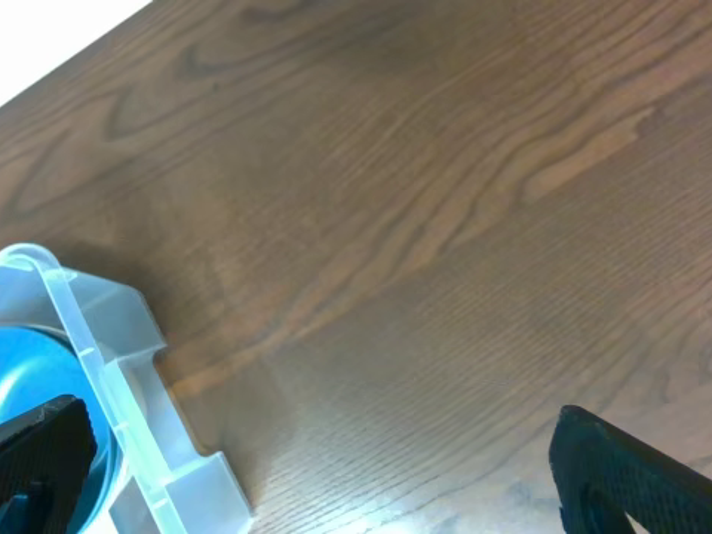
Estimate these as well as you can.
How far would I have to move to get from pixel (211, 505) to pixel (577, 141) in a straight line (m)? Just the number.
0.393
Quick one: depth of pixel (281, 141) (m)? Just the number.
0.423
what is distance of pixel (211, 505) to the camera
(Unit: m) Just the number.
0.332
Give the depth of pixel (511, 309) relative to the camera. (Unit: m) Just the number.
0.394
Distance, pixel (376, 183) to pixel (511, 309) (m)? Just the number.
0.150
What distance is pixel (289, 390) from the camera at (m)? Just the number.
0.406
